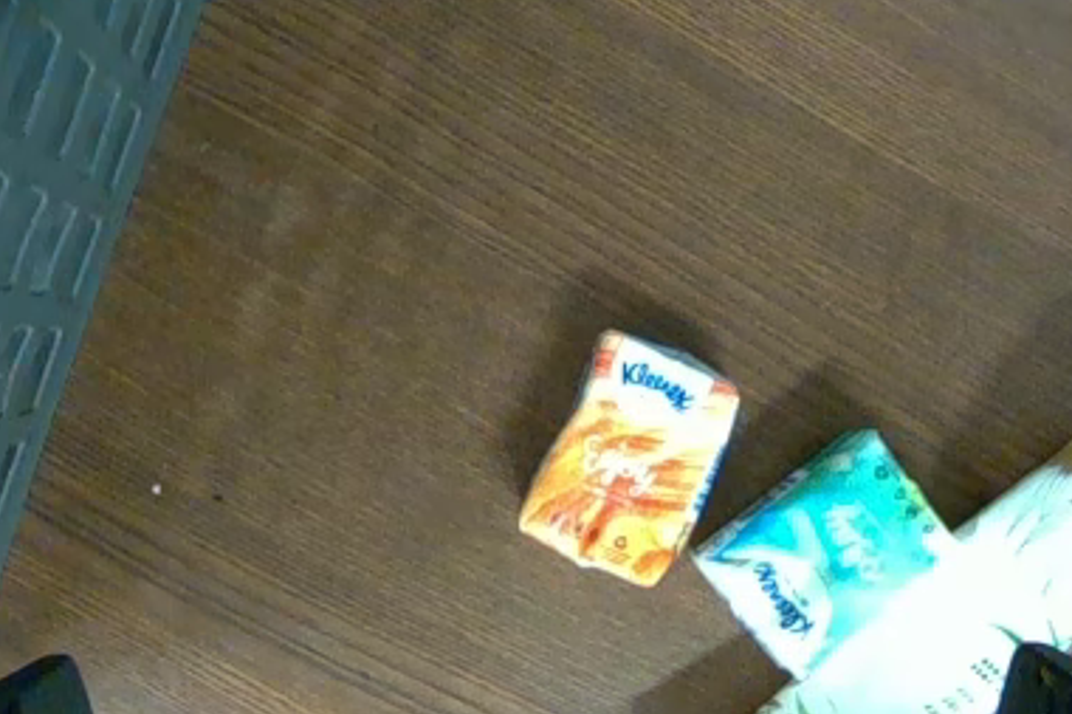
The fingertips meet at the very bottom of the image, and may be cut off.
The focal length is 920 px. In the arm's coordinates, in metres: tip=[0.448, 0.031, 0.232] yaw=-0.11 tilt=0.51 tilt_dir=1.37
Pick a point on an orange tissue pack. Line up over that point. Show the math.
Orange tissue pack: at (622, 483)
Where the gripper would land: (518, 508)
Offset right in the picture ≈ 0.035 m
Offset up in the picture ≈ 0.009 m
Picture right, in the arm's axes = (cos(yaw), sin(yaw)) = (cos(-0.11), sin(-0.11)) = (0.994, -0.110)
Picture up, in the arm's axes = (-sin(yaw), cos(yaw)) = (0.110, 0.994)
Move = offset right * picture right + offset up * picture up = 0.035 * (0.994, -0.110) + 0.009 * (0.110, 0.994) = (0.036, 0.005) m
New position = tip + move = (0.448, 0.031) + (0.036, 0.005) = (0.484, 0.036) m
Distance to move = sqrt(0.036^2 + 0.005^2) = 0.036 m
Already lined up (within 0.02 m)? 0.036 >= 0.02, so no
